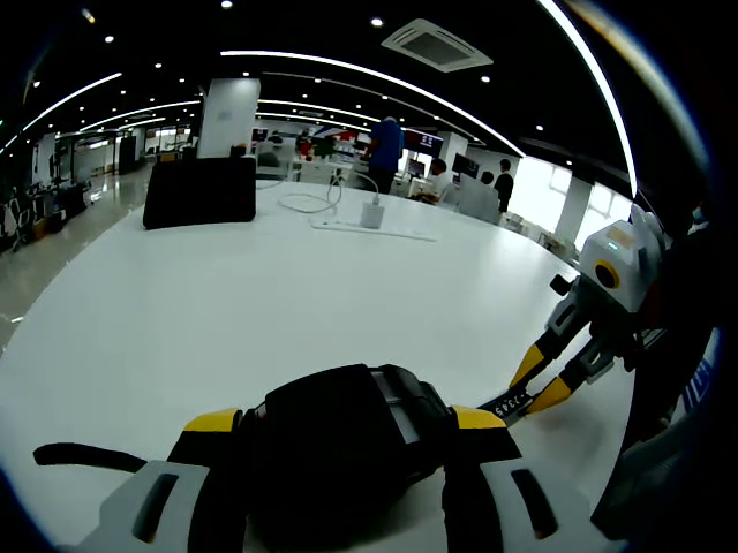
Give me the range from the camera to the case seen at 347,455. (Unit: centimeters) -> About 5.4 cm.
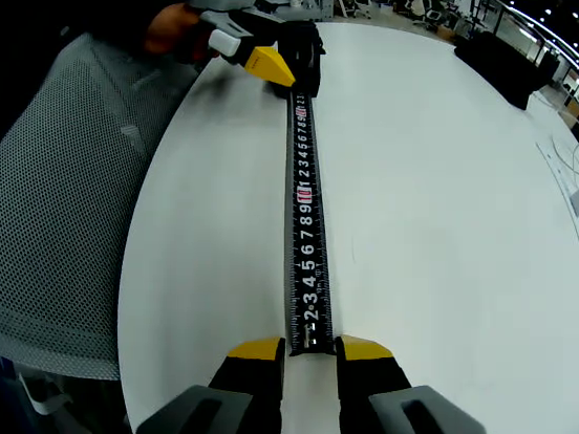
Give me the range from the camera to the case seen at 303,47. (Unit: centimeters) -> About 17.5 cm.
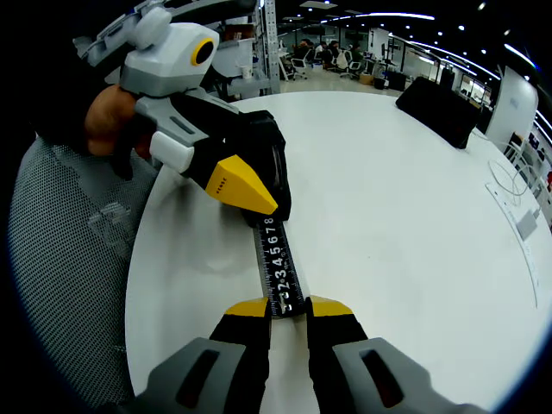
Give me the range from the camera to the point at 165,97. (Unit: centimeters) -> About 10.8 cm.
